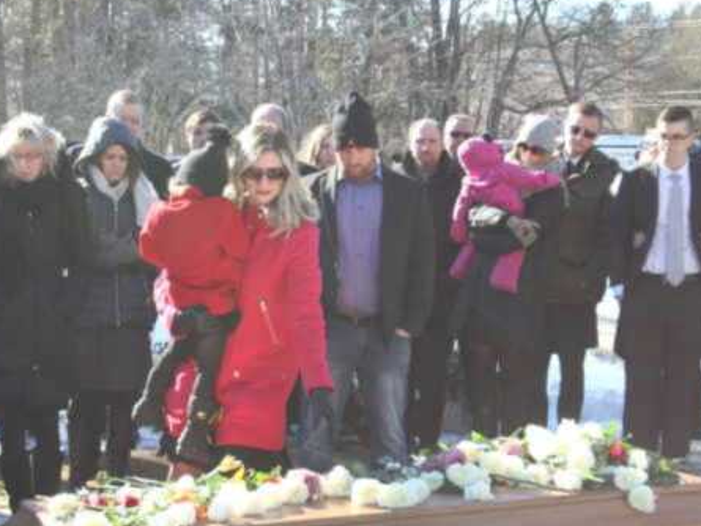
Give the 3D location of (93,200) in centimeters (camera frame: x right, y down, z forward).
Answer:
(-115, -28, 559)

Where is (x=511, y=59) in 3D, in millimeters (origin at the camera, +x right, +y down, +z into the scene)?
(4561, -5776, 35596)

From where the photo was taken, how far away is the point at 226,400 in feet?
14.0

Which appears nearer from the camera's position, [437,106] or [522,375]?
[522,375]

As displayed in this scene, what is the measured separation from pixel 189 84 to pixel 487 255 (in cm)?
2050

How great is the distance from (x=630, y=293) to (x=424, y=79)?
80.6 ft

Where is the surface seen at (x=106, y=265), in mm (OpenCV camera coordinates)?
(-1063, 11, 5433)

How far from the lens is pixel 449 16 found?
3349cm

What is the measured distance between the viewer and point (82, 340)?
17.7ft

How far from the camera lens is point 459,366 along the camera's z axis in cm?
759

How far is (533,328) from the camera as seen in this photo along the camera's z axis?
6347mm

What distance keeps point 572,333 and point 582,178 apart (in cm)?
82

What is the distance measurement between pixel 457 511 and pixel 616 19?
118ft

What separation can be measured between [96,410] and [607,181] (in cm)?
294

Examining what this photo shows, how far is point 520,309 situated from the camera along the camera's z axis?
6.31m

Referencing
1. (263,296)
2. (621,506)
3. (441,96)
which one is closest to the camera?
(621,506)

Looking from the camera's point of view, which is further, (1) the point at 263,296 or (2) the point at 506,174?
(2) the point at 506,174

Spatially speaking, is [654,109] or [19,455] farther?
[654,109]

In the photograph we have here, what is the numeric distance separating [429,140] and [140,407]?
9.64ft

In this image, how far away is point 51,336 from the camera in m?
5.08

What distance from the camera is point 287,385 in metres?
4.33

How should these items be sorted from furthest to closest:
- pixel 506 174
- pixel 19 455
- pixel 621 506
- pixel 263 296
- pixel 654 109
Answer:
pixel 654 109
pixel 506 174
pixel 19 455
pixel 263 296
pixel 621 506

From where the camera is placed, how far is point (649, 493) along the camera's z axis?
3.59 metres
